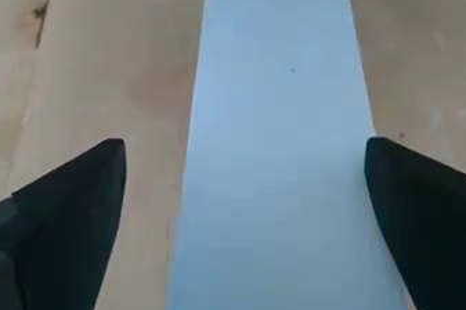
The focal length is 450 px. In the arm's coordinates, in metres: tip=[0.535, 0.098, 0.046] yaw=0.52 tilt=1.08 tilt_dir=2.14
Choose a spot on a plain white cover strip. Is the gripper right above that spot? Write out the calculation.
Plain white cover strip: pixel (284, 270)
Where the gripper would land: (251, 178)
Error right in the image ≈ 0.005 m
Error up in the image ≈ -0.023 m
Image right, in the arm's axes = (cos(yaw), sin(yaw)) = (cos(0.52), sin(0.52)) = (0.868, 0.497)
Image up, in the arm's axes = (-sin(yaw), cos(yaw)) = (-0.497, 0.868)
Move = error right × image right + error up × image up = 0.005 × (0.868, 0.497) + (-0.023) × (-0.497, 0.868) = (0.016, -0.017) m
Target = tip + move = (0.535, 0.098) + (0.016, -0.017) = (0.551, 0.081) m
Distance to move = √(0.016² + (-0.017)²) = 0.023 m
Lined up (within 0.02 m)? 0.023 ≥ 0.02, so no
